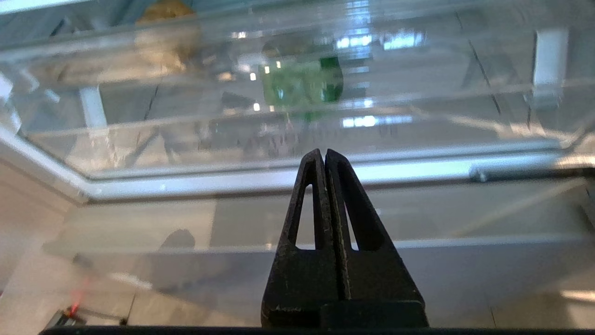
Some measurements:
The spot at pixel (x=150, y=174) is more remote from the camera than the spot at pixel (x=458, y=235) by 57 mm.
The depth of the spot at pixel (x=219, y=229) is 324 mm.
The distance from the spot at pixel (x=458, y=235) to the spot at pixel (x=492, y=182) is 66 mm.
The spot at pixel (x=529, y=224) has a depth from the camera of 278 mm.
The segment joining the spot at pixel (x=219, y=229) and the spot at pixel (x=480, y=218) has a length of 262 mm.
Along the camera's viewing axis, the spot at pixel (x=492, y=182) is 300 mm out.
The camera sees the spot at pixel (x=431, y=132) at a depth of 283 mm.
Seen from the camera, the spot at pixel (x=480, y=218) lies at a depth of 289 mm.
